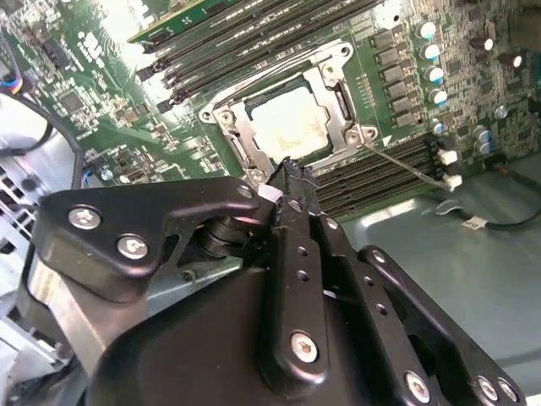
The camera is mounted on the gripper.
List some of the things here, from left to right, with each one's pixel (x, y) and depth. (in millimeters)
black cable: [17, 151]; 238 mm
black cable: [79, 163]; 214 mm
black memory slot: [151, 46]; 186 mm
black memory slot: [201, 84]; 205 mm
black memory slot: [218, 52]; 196 mm
black memory slot: [228, 37]; 191 mm
green circuit board: [414, 63]; 200 mm
cylindrical capacitor: [427, 30]; 184 mm
cylindrical capacitor: [430, 52]; 190 mm
cylindrical capacitor: [434, 74]; 196 mm
cylindrical capacitor: [436, 127]; 213 mm
cylindrical capacitor: [438, 96]; 203 mm
cylindrical capacitor: [478, 43]; 191 mm
cylindrical capacitor: [483, 135]; 217 mm
cylindrical capacitor: [486, 148]; 221 mm
cylindrical capacitor: [511, 60]; 190 mm
black cable: [527, 183]; 207 mm

